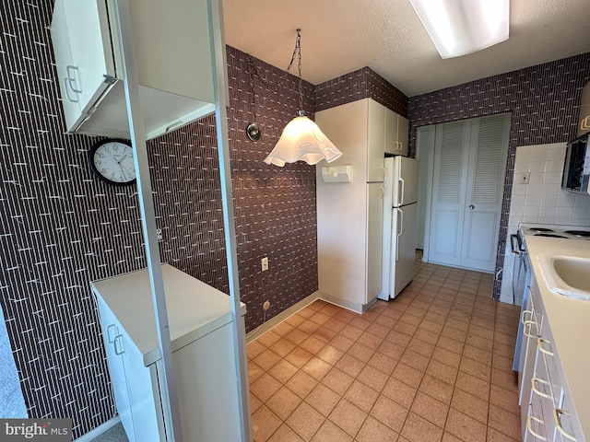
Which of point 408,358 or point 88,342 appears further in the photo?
point 408,358

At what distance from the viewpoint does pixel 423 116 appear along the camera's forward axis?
3.06m

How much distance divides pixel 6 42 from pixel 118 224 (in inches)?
35.2

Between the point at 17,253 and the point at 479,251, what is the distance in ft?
15.5

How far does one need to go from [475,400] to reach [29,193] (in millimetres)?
2724

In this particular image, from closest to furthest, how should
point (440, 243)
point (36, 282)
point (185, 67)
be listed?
point (185, 67) → point (36, 282) → point (440, 243)

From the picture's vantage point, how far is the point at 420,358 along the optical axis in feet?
6.42

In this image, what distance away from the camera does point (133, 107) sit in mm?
691

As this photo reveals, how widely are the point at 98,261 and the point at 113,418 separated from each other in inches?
37.6

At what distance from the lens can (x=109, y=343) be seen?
1.29 m

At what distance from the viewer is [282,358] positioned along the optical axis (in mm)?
2020

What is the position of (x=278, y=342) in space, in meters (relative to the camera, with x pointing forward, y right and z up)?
(2.23, -0.14, -1.08)

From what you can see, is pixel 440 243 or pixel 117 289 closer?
pixel 117 289

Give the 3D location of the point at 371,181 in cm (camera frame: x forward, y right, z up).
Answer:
(246, 76, 39)

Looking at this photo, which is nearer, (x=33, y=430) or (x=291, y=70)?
(x=33, y=430)

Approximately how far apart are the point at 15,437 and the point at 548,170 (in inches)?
165

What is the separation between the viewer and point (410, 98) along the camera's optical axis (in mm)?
3131

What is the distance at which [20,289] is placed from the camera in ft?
3.84

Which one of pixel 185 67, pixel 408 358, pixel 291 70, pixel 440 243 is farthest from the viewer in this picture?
pixel 440 243

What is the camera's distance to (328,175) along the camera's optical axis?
2598mm

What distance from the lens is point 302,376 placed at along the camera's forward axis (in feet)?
6.01

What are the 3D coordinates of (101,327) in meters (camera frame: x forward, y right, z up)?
(1.40, -1.08, -0.60)

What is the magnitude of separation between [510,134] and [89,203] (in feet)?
11.9
